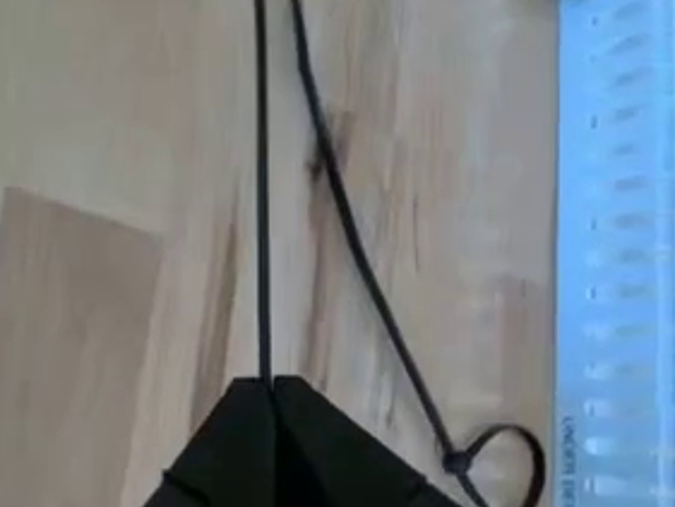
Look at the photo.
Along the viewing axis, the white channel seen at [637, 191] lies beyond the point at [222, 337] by 111 mm.
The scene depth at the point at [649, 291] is 311 mm.
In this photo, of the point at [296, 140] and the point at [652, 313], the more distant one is the point at [652, 313].
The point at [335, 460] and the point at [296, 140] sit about 170 mm from each other.
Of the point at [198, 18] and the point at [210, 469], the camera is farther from the point at [198, 18].
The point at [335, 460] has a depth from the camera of 79 mm.
